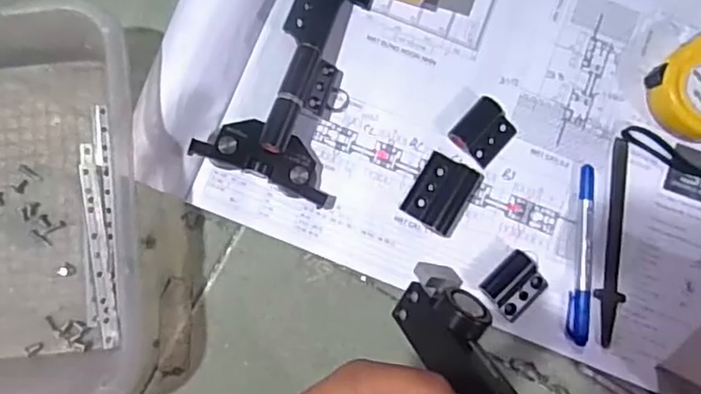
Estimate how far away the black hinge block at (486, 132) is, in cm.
47.0
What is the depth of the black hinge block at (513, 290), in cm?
45.3
